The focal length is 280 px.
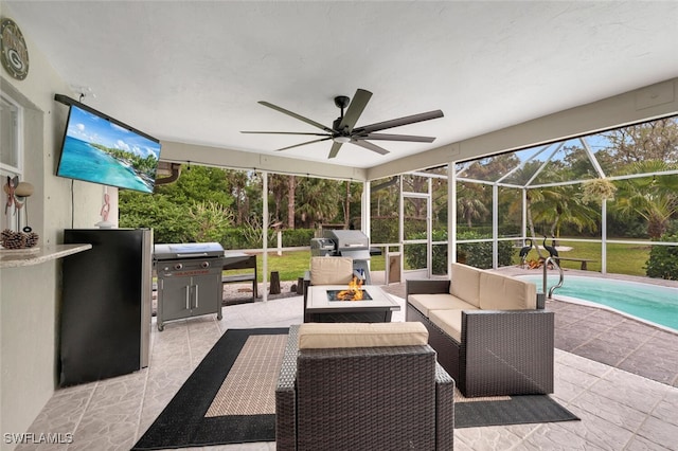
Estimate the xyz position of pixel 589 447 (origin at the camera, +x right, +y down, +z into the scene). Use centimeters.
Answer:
(154, 136, 171)

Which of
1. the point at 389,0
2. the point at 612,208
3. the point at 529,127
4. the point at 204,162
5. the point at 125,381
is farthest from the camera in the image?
the point at 612,208

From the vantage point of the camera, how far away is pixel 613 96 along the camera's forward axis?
283 cm

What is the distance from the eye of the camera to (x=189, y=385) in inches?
94.9

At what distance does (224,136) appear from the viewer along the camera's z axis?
4.21 metres

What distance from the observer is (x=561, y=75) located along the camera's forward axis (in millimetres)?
2451

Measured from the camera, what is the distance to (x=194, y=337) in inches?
137

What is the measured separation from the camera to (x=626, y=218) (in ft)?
22.1

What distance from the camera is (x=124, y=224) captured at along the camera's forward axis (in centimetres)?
566

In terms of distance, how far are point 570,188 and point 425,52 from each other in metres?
7.39

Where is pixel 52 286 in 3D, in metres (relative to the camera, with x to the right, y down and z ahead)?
(-2.36, 0.50, 2.30)

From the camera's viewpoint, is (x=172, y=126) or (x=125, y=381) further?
(x=172, y=126)

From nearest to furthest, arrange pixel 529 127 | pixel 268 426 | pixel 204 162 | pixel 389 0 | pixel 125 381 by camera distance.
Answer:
1. pixel 389 0
2. pixel 268 426
3. pixel 125 381
4. pixel 529 127
5. pixel 204 162

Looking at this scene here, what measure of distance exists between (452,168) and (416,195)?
2.33 meters

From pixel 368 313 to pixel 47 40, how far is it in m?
3.48

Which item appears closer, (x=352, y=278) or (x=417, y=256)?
(x=352, y=278)

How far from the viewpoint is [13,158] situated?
1957 millimetres

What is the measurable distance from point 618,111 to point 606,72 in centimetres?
68

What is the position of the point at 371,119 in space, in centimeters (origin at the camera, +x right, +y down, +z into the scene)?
(40, -132, 347)

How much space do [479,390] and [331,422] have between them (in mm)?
1454

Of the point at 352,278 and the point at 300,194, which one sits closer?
the point at 352,278

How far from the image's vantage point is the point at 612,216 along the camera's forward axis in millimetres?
6758

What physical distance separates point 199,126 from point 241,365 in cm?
307
